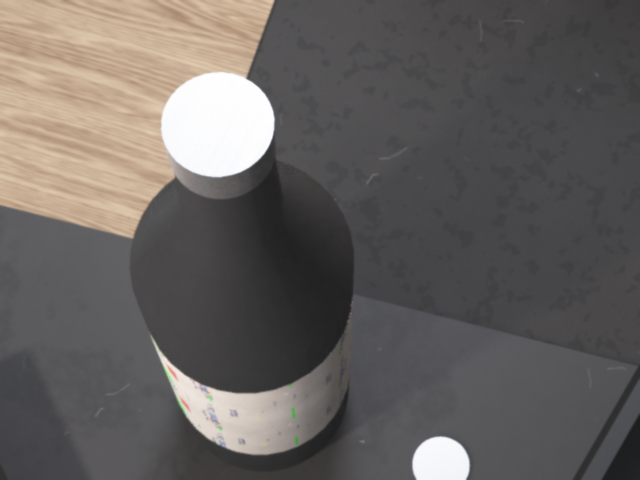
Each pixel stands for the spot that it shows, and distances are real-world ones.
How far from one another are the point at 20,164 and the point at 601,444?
107.9 cm

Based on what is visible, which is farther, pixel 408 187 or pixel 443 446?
pixel 408 187

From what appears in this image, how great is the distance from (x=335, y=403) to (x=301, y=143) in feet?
0.51

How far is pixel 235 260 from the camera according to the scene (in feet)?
1.53

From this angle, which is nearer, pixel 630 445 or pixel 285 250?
pixel 285 250

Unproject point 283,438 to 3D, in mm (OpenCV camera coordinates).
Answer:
(-15, 80, 620)

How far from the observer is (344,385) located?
632mm

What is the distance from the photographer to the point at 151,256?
496 millimetres

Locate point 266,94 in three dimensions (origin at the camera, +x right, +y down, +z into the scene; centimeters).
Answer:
(-2.6, -7.1, 74.3)

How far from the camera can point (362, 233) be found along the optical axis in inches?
28.32

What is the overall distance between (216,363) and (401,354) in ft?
0.68

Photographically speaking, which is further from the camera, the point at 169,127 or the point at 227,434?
the point at 227,434

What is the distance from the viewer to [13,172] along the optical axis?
5.201ft

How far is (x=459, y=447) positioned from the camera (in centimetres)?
68.2

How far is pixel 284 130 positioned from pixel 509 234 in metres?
0.12

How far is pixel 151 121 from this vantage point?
160.3cm

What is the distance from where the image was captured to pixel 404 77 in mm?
745
